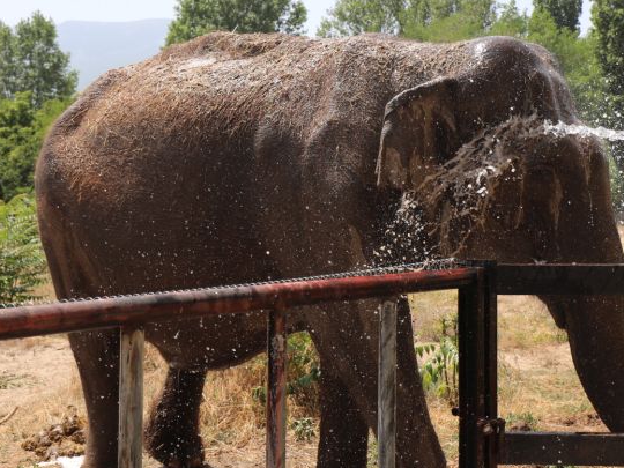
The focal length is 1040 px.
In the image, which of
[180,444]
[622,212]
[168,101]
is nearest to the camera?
[168,101]

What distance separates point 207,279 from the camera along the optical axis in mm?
5050

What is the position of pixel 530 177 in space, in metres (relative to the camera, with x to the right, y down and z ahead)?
(0.81, -0.21, 3.79)

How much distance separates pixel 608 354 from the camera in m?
3.70

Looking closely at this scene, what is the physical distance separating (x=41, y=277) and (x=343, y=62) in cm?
903

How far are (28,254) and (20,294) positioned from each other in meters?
0.45

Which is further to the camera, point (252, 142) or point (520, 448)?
point (252, 142)

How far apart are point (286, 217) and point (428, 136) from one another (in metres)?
0.84

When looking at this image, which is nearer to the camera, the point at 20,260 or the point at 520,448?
the point at 520,448

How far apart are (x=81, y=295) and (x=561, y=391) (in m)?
3.83

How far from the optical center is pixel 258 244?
15.9 feet

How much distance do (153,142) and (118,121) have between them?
41 centimetres

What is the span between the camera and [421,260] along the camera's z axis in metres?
3.99

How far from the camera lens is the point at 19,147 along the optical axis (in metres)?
49.4

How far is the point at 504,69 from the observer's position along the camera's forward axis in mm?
4010

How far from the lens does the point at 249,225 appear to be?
4.84 metres

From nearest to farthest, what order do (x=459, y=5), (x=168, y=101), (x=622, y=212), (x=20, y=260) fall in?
(x=168, y=101) → (x=20, y=260) → (x=622, y=212) → (x=459, y=5)

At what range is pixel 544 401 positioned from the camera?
7.56 meters

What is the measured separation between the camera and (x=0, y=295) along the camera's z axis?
12.2m

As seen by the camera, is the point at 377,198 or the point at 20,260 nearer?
the point at 377,198

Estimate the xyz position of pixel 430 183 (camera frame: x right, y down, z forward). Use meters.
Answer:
(0.45, -0.19, 3.94)

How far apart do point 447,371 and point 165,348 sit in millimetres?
2147

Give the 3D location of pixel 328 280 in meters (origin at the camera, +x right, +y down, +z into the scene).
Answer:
(0.04, 0.10, 2.19)
